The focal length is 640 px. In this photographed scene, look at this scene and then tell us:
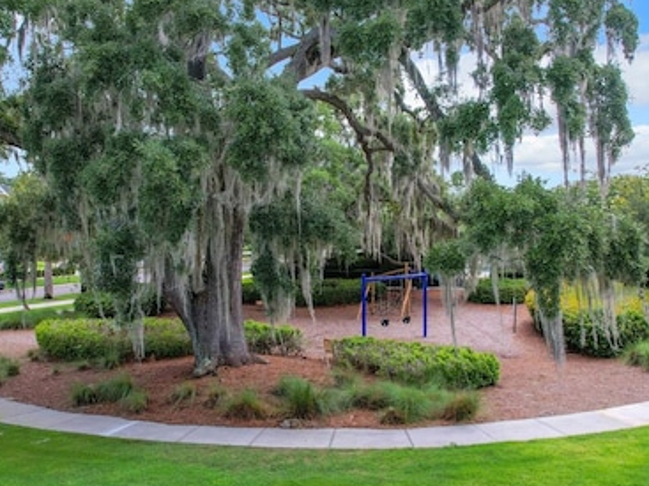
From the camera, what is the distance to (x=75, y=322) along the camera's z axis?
1676cm

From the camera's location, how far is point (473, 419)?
925cm

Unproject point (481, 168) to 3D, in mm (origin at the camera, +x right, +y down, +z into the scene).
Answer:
(2393, -1133, 9741)

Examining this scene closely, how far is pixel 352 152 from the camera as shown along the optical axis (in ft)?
62.2

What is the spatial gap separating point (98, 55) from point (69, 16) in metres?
1.32

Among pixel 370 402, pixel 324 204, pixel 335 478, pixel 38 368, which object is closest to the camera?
pixel 335 478

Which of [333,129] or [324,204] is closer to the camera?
[324,204]

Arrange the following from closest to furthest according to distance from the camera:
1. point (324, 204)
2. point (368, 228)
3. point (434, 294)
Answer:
point (324, 204) < point (368, 228) < point (434, 294)

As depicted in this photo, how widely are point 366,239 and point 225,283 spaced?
8299mm

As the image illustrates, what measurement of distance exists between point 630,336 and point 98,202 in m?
11.9

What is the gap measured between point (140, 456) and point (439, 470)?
3620 millimetres

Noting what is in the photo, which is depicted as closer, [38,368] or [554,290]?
[554,290]

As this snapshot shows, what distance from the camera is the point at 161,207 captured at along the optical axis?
7.95 meters

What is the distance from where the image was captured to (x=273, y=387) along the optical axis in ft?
35.4

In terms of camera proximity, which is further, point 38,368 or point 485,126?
point 38,368

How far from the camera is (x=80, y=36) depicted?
860 cm

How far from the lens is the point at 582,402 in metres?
10.2

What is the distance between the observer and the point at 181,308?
11354 millimetres

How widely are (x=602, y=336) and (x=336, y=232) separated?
23.1 feet

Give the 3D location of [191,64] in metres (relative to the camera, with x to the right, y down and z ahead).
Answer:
(-2.07, -2.78, 9.87)

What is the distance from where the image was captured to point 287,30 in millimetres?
12857

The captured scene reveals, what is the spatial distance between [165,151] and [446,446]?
5.05 meters

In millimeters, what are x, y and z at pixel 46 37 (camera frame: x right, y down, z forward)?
(-4045, -2987, 9179)
